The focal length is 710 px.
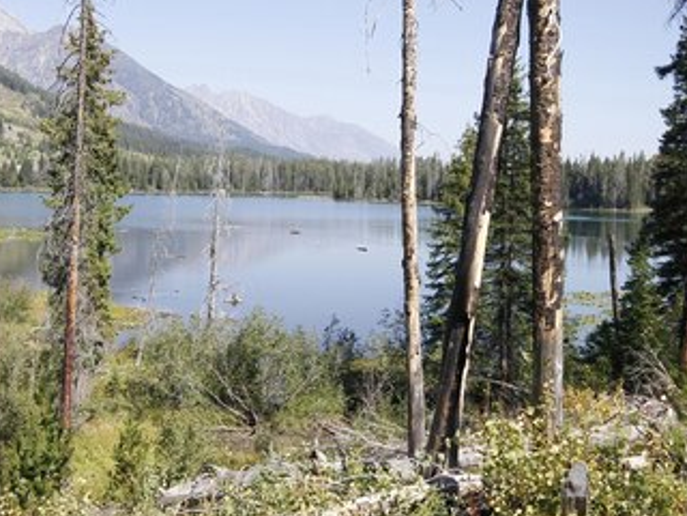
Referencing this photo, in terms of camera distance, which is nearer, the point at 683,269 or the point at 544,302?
the point at 544,302

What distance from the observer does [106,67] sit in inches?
773

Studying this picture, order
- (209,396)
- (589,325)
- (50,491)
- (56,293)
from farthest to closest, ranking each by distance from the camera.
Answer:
(589,325) → (209,396) → (56,293) → (50,491)

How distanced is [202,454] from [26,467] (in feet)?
20.2

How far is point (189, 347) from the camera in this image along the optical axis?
2588 cm

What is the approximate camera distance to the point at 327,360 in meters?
26.5

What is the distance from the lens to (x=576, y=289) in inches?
2204

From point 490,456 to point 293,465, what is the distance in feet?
6.87

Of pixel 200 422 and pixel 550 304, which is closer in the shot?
pixel 550 304

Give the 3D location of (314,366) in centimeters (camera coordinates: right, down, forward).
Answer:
(-110, 369, 2500)

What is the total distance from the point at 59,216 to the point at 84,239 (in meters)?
2.86

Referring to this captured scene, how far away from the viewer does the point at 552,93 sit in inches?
282

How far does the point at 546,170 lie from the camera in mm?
7262

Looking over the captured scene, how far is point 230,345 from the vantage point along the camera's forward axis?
1000 inches

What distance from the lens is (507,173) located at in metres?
26.3

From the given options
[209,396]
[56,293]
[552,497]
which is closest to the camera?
[552,497]

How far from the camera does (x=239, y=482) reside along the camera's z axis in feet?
27.2

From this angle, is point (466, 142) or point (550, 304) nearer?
point (550, 304)

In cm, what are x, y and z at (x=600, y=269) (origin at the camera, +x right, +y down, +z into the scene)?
(2212, 76, 6692)

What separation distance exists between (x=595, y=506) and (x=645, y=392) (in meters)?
12.8

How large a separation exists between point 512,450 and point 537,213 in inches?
89.8

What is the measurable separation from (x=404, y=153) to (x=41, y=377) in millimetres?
15621

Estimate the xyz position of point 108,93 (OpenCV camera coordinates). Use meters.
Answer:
(-7.33, -5.11, 20.91)
